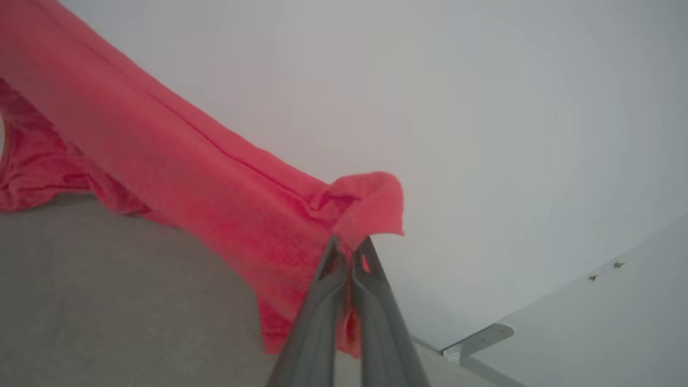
nearest to cam (the surface at (160, 18)|the surface at (70, 372)) - The surface at (70, 372).
the surface at (245, 42) distance from viewpoint - 29 cm.
range to the surface at (235, 87) - 31 cm.
closest between the surface at (339, 160) and the surface at (302, 51) - The surface at (302, 51).
the surface at (324, 72) depth (from camera) - 31 cm.
